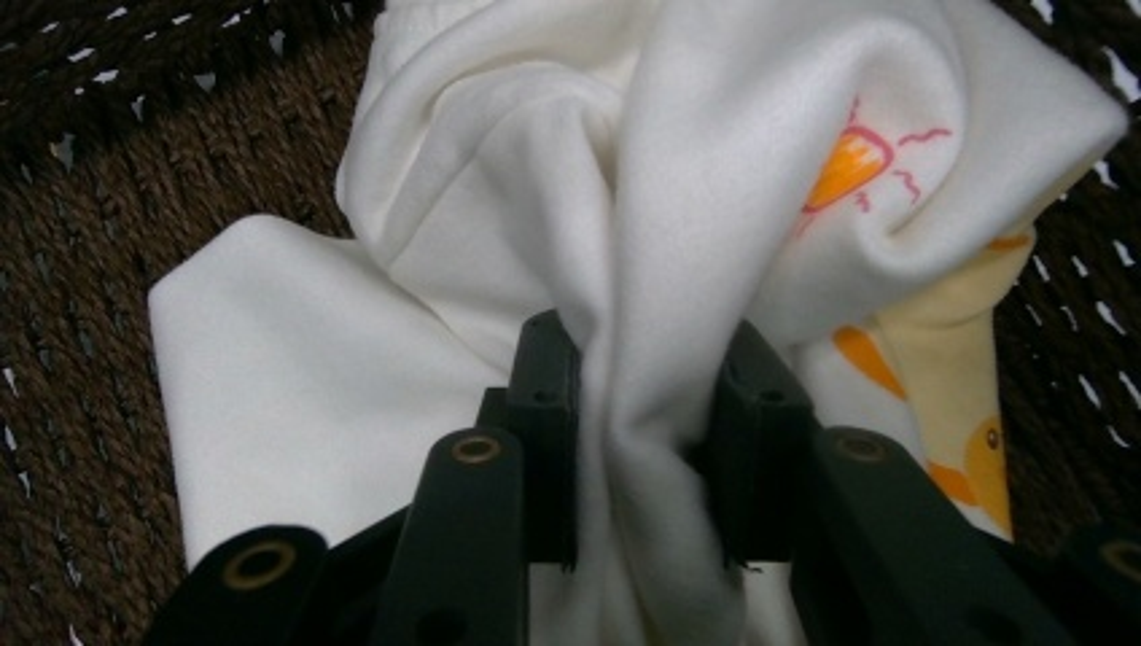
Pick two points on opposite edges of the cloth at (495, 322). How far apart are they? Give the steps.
Actual size ≈ 16.5 cm
Edges: (154, 322), (986, 322)
Size in pixels = 986 − 154 = 832 px
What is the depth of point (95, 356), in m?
0.146
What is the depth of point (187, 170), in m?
0.150
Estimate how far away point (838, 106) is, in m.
0.079
